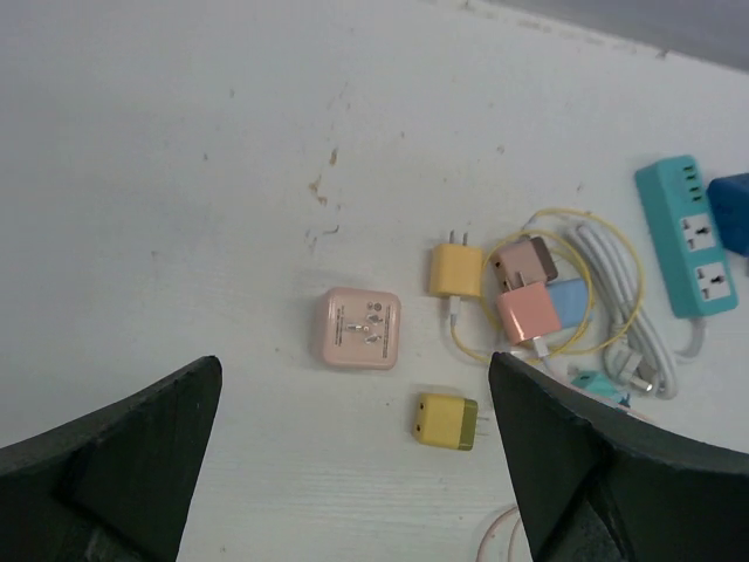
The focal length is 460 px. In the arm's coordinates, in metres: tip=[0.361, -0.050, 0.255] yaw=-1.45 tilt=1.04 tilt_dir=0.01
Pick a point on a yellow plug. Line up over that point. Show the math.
Yellow plug: pixel (446, 418)
Spot straight below the gripper: (312, 365)
Offset right in the picture: about 0.105 m
Offset up in the picture: about -0.041 m
Picture right, in the arm's axes = (cos(yaw), sin(yaw)) = (cos(-1.45), sin(-1.45)) = (0.121, -0.993)
Picture up, in the arm's axes = (-sin(yaw), cos(yaw)) = (0.993, 0.121)
Move = offset right * picture right + offset up * picture up = 0.105 * (0.121, -0.993) + (-0.041) * (0.993, 0.121) = (-0.028, -0.109) m
New position = tip + move = (0.361, -0.050) + (-0.028, -0.109) = (0.333, -0.159) m
Distance to move = sqrt((-0.028)^2 + (-0.109)^2) = 0.113 m
Lined up before moving (within 0.02 m)? 0.113 >= 0.02, so no
